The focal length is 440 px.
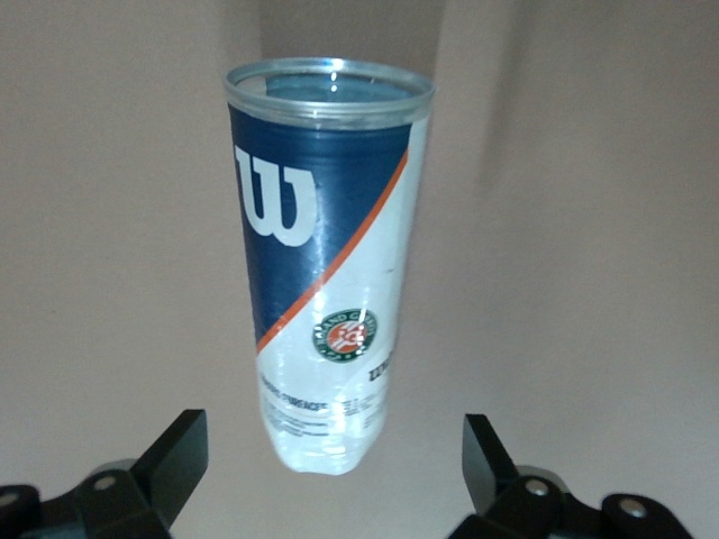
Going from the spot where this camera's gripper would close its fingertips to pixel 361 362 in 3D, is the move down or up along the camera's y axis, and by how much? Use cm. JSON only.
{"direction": "up", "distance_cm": 2.3}

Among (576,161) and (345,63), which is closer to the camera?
(345,63)

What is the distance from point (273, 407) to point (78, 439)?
0.808 ft

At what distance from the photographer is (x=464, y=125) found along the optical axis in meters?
0.201

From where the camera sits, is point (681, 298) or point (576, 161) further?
point (681, 298)

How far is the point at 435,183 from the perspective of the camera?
0.218 metres

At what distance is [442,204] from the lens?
0.736ft

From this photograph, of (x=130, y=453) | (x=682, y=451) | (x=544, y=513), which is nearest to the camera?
(x=544, y=513)

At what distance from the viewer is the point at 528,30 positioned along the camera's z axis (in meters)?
0.178

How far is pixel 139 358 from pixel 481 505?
0.844 feet

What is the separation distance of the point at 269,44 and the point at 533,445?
0.329 metres

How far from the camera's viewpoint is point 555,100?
0.193 meters

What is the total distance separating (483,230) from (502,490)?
0.146 m

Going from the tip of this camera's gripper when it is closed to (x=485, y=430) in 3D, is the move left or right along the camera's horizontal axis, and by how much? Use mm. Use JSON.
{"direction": "right", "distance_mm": 49}

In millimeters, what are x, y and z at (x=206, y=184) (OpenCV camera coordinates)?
(-81, -46, 223)

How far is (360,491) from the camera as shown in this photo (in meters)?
0.391

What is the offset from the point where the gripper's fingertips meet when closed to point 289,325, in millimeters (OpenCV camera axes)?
(-20, -41, 16)

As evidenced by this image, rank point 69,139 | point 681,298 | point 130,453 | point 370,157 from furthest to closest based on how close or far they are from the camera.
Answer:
point 130,453 > point 681,298 > point 69,139 > point 370,157

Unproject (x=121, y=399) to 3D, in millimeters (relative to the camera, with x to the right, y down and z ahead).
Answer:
(-183, 95, 327)

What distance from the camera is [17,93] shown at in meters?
0.200

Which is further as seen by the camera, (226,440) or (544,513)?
(226,440)

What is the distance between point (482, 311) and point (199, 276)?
6.72 inches

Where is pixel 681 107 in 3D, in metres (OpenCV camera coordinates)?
(0.142, -0.074, 0.192)

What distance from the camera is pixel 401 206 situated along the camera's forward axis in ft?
0.516

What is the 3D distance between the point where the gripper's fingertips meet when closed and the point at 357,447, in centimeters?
7.9

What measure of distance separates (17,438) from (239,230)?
0.990ft

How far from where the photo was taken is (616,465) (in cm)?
35.1
